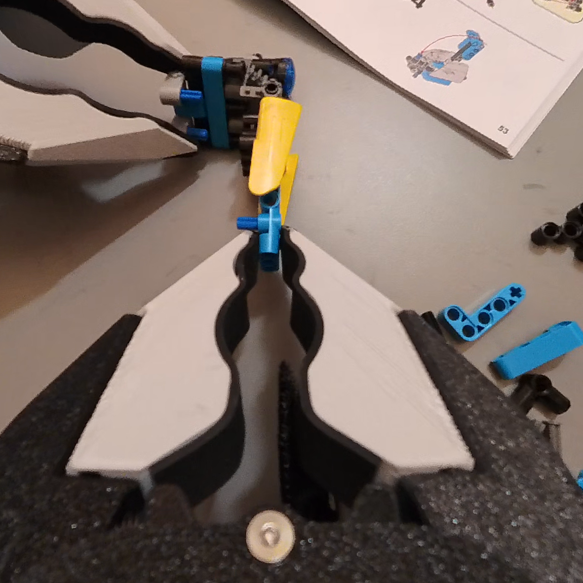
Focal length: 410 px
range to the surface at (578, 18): 19.5 centimeters
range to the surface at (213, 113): 16.3 centimeters
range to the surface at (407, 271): 17.1 centimeters
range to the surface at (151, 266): 17.1 centimeters
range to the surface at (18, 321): 16.6 centimeters
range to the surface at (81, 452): 6.5 centimeters
